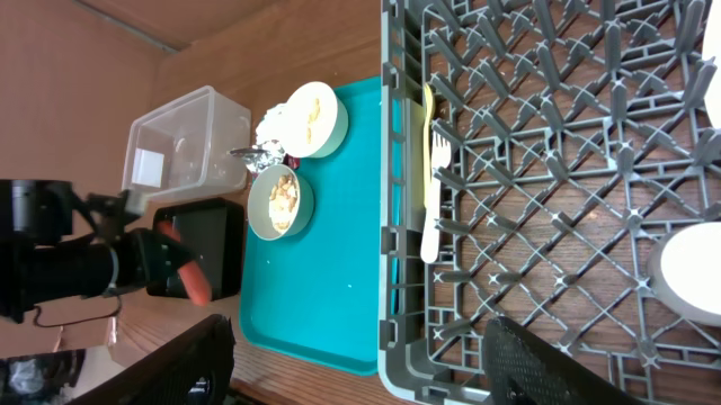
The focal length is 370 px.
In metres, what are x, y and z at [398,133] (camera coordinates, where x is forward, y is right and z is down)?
(0.416, 0.047, -0.077)

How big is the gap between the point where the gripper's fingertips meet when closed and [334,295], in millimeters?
447

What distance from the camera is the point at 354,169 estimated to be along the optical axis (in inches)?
21.47

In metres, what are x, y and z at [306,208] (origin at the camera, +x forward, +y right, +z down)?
(0.556, -0.076, 0.012)

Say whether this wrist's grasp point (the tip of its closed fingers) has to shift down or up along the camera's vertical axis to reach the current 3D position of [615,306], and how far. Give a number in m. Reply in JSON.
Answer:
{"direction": "down", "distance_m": 0.062}

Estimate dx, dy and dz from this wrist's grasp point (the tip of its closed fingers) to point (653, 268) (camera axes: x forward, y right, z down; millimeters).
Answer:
(169, 216, 14)

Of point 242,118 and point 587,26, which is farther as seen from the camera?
point 242,118

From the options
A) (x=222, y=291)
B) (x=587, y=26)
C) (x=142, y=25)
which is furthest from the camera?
(x=142, y=25)

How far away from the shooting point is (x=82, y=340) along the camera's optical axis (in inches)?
34.89

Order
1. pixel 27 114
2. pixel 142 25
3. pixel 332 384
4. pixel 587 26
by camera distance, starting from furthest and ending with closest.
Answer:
pixel 142 25 → pixel 27 114 → pixel 332 384 → pixel 587 26

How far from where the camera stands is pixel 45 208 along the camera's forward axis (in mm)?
367

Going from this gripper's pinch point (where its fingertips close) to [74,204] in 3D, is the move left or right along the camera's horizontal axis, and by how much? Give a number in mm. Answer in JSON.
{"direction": "left", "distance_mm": 312}

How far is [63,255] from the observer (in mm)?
381

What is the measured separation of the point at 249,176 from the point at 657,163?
599 millimetres

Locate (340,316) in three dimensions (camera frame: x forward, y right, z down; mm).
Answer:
(515, -23, 164)

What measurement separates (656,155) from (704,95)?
5.7cm

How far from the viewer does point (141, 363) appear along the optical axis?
0.211ft

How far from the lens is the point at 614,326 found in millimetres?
328

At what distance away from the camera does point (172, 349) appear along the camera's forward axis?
0.071 metres

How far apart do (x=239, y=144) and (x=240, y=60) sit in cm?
22.2

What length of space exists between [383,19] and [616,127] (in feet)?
0.900

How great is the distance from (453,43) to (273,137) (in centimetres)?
31.0

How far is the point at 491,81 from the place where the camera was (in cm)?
39.4

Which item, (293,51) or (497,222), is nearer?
(497,222)

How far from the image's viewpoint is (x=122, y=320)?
0.904 meters

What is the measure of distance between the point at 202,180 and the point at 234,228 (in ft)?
0.351

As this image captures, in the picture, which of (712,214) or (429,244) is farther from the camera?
(429,244)
